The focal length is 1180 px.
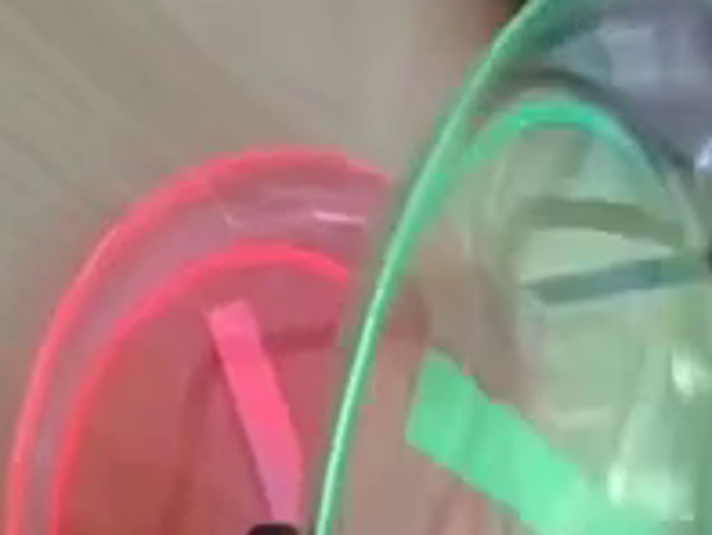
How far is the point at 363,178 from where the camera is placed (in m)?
0.247

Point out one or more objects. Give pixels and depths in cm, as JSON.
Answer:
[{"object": "neon green plate", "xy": [608, 399], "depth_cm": 17.9}]

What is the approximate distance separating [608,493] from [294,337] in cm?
8.3

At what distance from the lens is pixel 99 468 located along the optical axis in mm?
200

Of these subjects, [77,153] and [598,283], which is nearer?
[598,283]

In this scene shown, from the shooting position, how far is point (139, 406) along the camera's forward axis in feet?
0.688

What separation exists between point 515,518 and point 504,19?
10.12 inches

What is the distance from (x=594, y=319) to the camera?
17.7cm

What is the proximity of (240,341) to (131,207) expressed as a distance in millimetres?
35

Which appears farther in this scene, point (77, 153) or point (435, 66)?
point (435, 66)

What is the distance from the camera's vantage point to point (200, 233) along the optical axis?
224mm

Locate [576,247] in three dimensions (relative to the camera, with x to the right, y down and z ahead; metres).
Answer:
(0.030, -0.002, 0.173)

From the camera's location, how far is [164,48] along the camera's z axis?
0.230m

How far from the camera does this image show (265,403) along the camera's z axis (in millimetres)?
234

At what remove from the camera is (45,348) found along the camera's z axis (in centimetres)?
19.6

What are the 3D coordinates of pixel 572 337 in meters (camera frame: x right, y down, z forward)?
(0.030, 0.010, 0.174)
